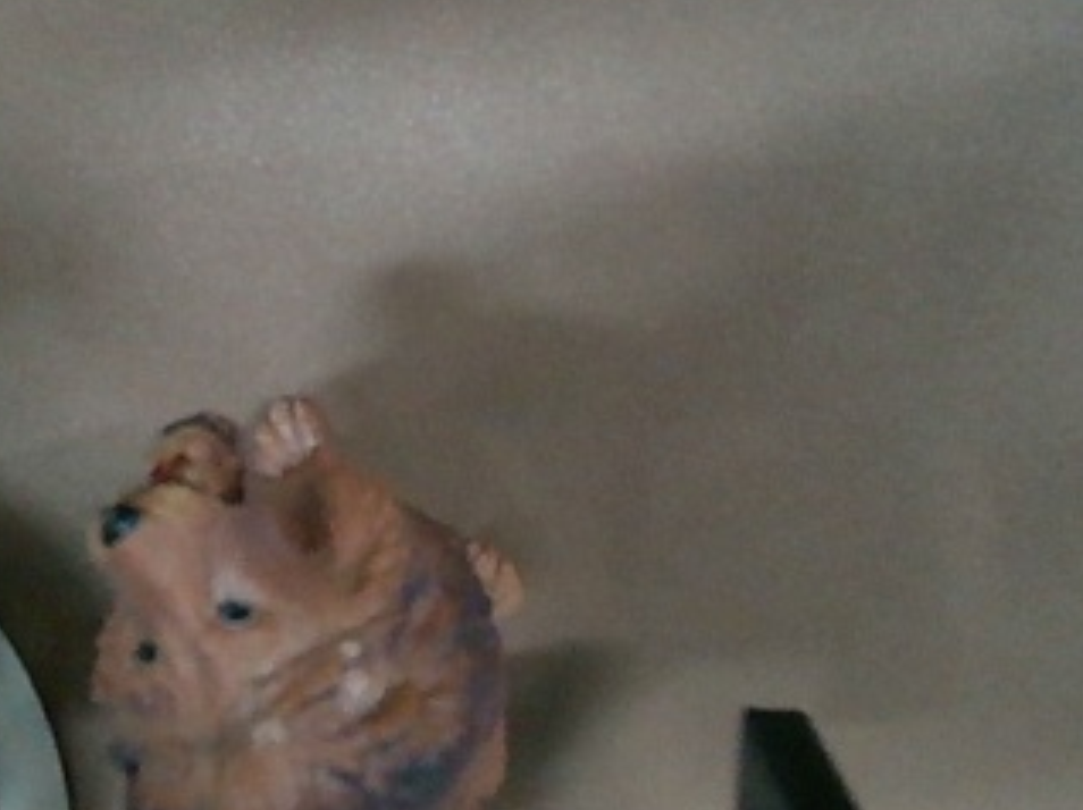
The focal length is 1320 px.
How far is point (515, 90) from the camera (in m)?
0.157
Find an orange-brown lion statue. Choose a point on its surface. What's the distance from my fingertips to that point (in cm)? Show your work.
Where the fingertips would meet: at (367, 789), depth ≈ 16.4 cm
Orange-brown lion statue: at (304, 655), depth ≈ 10.4 cm
Ahead = object depth - fingertip depth = 10.4 - 16.4 = -6.0 cm
Right of the fingertips ≈ -0.1 cm
Down from the fingertips ≈ -3.4 cm
Straight-line distance = sqrt(ahead^2 + right^2 + down^2) = sqrt((-6.0)^2 + (-0.1)^2 + (-3.4)^2) = 6.9 cm
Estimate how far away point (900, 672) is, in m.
0.169
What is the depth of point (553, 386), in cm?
16.4
